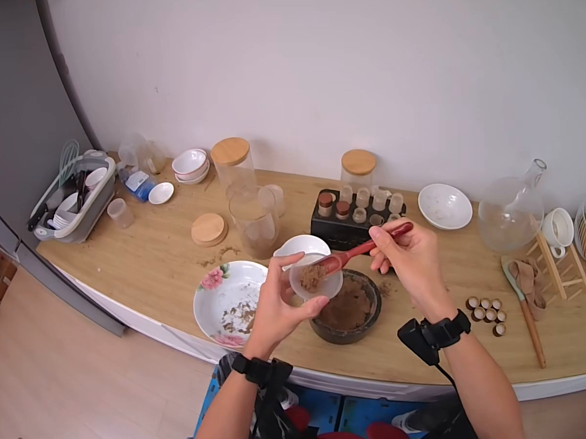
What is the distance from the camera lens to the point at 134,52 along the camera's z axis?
157.3 centimetres

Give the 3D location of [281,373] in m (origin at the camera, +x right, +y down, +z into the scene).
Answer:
(-0.022, 0.237, 0.416)

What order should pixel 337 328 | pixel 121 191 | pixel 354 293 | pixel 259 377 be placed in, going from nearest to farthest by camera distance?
pixel 259 377 → pixel 337 328 → pixel 354 293 → pixel 121 191

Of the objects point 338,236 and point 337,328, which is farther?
point 338,236

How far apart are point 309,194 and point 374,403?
81.2 centimetres

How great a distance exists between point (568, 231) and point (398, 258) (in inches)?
24.58

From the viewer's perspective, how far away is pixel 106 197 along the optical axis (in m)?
0.83

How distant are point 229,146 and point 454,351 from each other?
0.66 m

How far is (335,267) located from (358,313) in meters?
0.20

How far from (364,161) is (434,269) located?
0.43 metres

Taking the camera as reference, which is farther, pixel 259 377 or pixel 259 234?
pixel 259 234

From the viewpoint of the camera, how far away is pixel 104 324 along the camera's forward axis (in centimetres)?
117.0

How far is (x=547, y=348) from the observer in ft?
1.48

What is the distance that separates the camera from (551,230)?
1.818 ft

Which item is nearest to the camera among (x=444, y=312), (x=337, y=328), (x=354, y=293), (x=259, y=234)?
(x=444, y=312)

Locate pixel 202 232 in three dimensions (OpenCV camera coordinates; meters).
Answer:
(-0.235, 0.036, 0.753)

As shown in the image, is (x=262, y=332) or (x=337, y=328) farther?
(x=337, y=328)

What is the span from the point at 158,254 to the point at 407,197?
67.0cm

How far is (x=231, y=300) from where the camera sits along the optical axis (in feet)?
2.11

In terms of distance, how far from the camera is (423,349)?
0.34 m

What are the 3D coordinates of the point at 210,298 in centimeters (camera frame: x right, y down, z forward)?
(-18.7, 17.8, 64.2)

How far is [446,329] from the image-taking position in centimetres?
29.8

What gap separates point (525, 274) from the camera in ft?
1.83
